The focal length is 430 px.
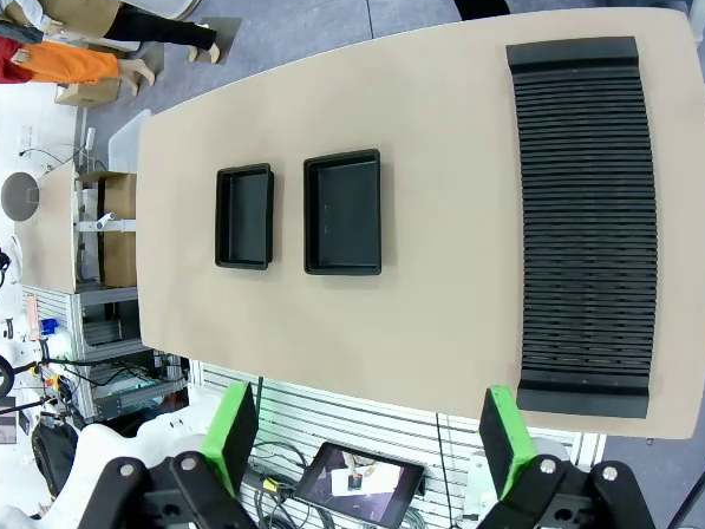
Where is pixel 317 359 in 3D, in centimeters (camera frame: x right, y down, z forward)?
(-6.2, 16.5, 72.1)

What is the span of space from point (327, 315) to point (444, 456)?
36.1 cm

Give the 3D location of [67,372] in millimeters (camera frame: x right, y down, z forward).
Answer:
(-1353, 500, 1640)

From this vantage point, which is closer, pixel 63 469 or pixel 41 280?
pixel 63 469

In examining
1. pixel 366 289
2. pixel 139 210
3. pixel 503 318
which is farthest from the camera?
pixel 139 210

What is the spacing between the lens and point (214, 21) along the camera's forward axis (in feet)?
6.808

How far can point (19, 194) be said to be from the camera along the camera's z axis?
1.616 meters

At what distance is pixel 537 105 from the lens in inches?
19.47

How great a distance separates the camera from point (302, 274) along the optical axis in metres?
0.728

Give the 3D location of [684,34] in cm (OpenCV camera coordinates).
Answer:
(45.3, -32.2, 38.6)

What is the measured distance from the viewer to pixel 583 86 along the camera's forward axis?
457 mm

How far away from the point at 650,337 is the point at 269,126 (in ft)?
2.323

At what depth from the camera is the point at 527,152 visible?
1.667 feet

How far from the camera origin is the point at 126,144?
237.4cm

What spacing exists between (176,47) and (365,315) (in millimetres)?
2429

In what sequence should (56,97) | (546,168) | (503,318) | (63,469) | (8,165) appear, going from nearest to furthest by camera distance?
(546,168)
(503,318)
(63,469)
(8,165)
(56,97)

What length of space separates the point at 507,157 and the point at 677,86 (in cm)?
27.1

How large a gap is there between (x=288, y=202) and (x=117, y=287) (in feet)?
5.470

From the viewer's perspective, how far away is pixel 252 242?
788mm

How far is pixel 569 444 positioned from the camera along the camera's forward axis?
0.621 meters

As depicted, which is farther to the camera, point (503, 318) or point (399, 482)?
point (399, 482)

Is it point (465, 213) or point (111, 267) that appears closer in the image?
point (465, 213)

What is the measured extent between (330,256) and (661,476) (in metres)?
1.433
